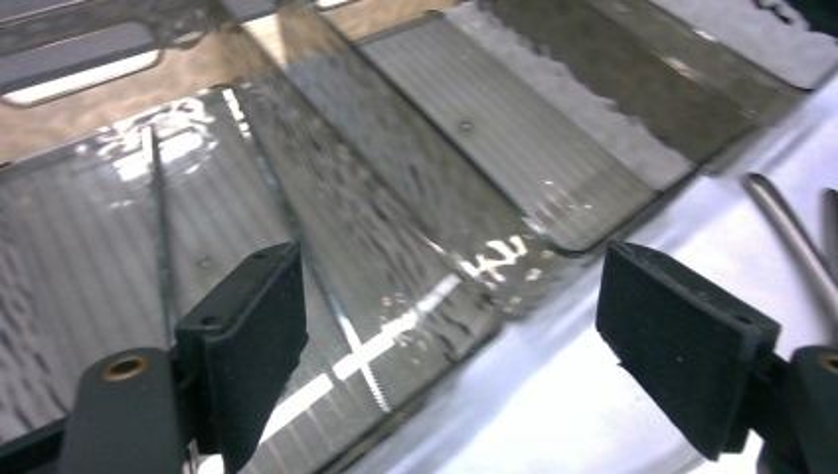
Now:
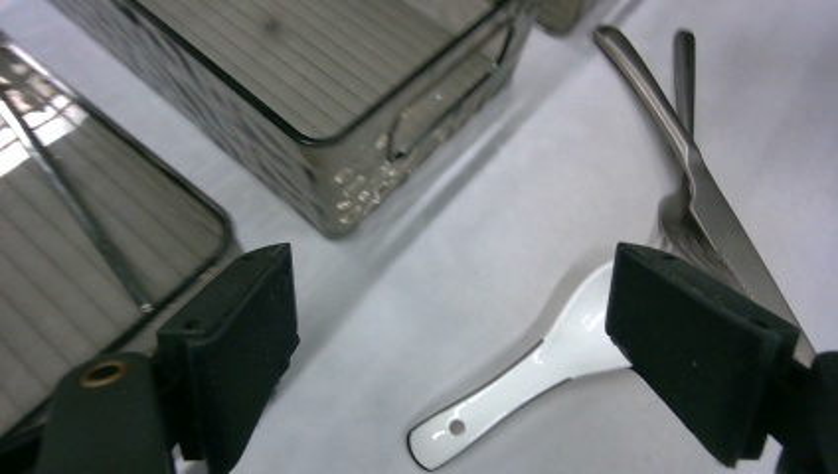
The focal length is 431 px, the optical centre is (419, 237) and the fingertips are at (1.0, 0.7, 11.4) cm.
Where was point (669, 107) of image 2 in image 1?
[820, 259]
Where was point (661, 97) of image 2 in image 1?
[811, 248]
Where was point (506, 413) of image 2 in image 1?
out of view
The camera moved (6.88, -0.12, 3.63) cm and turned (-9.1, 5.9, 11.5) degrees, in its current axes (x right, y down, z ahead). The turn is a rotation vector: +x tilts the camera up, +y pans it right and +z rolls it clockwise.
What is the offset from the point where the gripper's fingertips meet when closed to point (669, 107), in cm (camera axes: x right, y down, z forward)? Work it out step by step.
Same point in image 1: (820, 259)
Lens distortion: small
Corrected for the turn = (820, 259) rotated by (9.1, -5.9, -11.5) degrees = (741, 121)
Parallax in x = 741 − 669 = 72 px
Pixels from centre = 741 − 419 = 322 px
Depth = (focal length × move right − pixels from centre × move ahead) / parallax = (431 × 6.88 − 322 × 3.63) / 72 = (2965.28 − 1168.86) / 72 = 1796.42 / 72 = 25.0 cm
Right of the camera ≈ 14.7 cm
Down from the camera ≈ -7.6 cm
Offset = (right, down, depth) − fingertips = (14.7, -7.6, 25.0) − (1.0, 0.7, 11.4) = (13.7, -8.3, 13.6) cm
Between the fingers? no
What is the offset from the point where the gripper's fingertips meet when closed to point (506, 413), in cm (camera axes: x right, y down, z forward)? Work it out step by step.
Same point in image 1: out of view, so can't triangulate
Depth by eye ≈ 16.7 cm
Right of the camera = (x − centre x) × depth / focal length = (506 − 419) × 16.7 / 431 = 3.4 cm
Down from the camera = (y − centre y) × depth / focal length = (413 − 237) × 16.7 / 431 = 6.8 cm
Offset = (right, down, depth) − fingertips = (3.4, 6.8, 16.7) − (1.0, 0.7, 11.4) = (2.4, 6.1, 5.3) cm
Between the fingers? no
